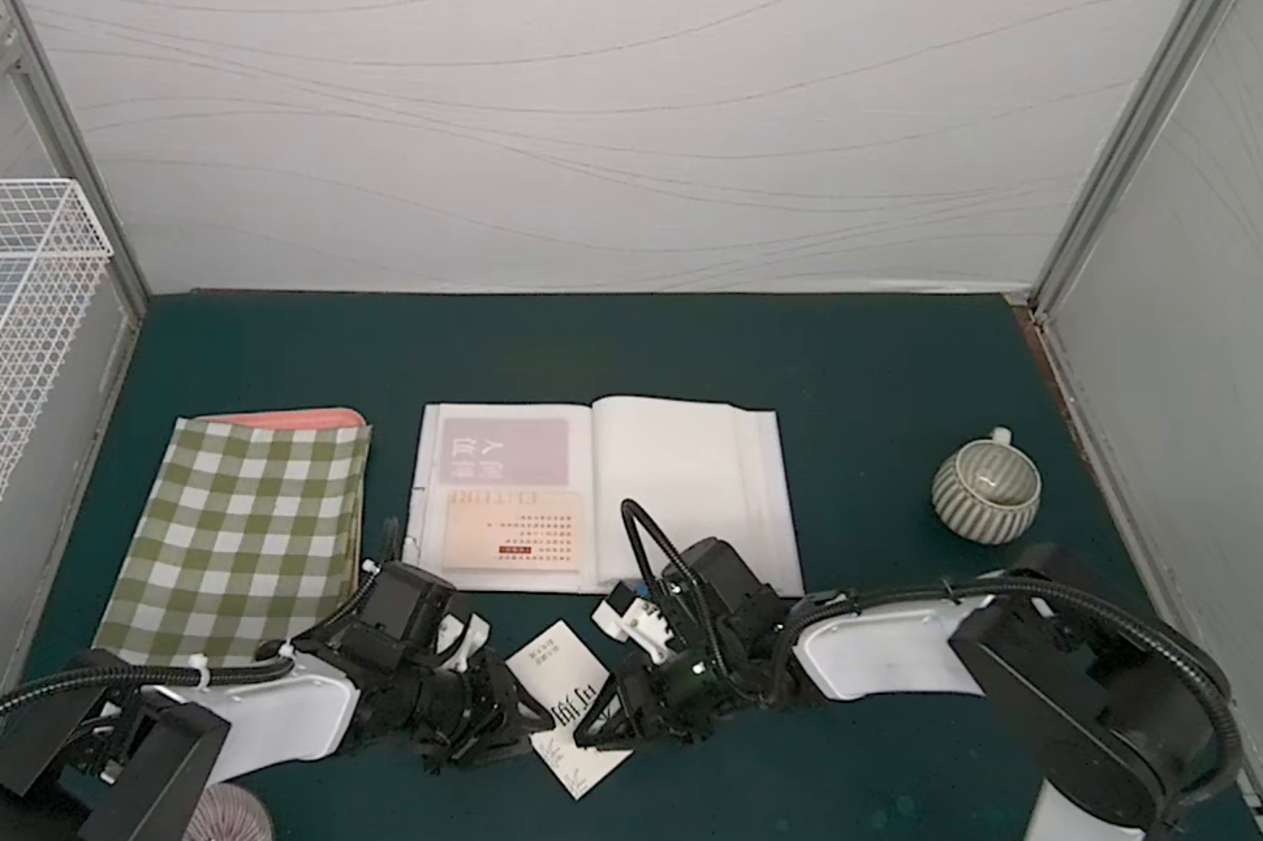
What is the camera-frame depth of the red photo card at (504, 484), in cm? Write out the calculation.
True size ≈ 14.3 cm
Edges: (439, 481), (568, 486)
Size in pixels = sqrt((568 - 439)^2 + (486 - 481)^2) = 129 px
Focal length ≈ 950 px
Distance = focal length * true size / size in pixels = 950 * 14.3 / 129 = 105.3 cm
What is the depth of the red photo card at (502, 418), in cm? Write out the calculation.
True size ≈ 14.6 cm
Edges: (439, 418), (565, 417)
Size in pixels = sqrt((565 - 439)^2 + (418 - 417)^2) = 126 px
Distance = focal length * true size / size in pixels = 950 * 14.6 / 126 = 110.1 cm
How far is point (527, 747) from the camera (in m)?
0.873
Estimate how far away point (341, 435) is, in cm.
108.4
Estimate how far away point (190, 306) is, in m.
1.253
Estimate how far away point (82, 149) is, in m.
1.068
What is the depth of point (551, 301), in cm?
125.9
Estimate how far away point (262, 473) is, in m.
1.061
